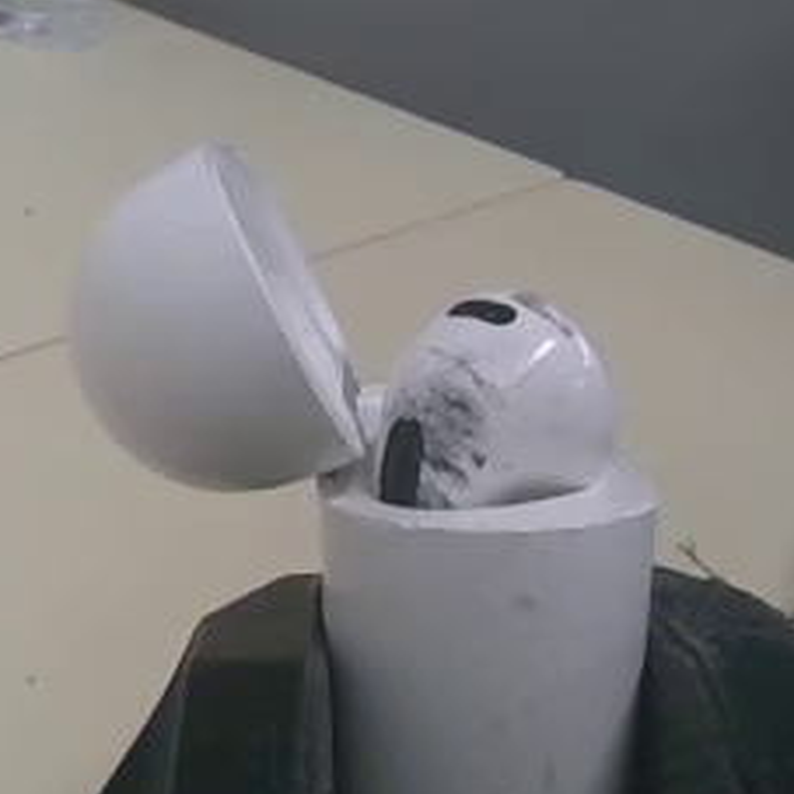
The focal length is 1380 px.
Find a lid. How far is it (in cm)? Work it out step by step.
Location: (201, 334)
Opposite edges: (128, 194), (274, 485)
Apparent size = √((274 - 128)² + (485 - 194)²) = 326 px
Actual size ≈ 1.9 cm
Depth = focal length × actual size / apparent size = 1380 × 1.9 / 326 = 8.0 cm
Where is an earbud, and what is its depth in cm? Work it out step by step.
Location: (494, 397)
Opposite edges: (383, 402), (613, 402)
Apparent size = 613 - 383 = 230 px
Actual size ≈ 1.4 cm
Depth = focal length × actual size / apparent size = 1380 × 1.4 / 230 = 8.4 cm
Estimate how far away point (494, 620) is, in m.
0.076
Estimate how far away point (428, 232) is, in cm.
57.2
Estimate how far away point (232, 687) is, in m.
0.075
